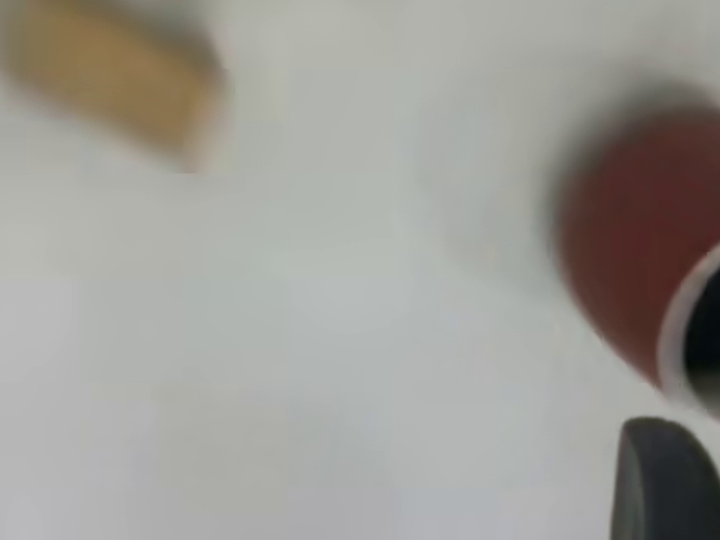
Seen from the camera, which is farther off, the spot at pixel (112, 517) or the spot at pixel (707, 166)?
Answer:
spot at pixel (112, 517)
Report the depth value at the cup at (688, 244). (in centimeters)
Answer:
31.0
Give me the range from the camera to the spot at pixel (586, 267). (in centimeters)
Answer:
35.9
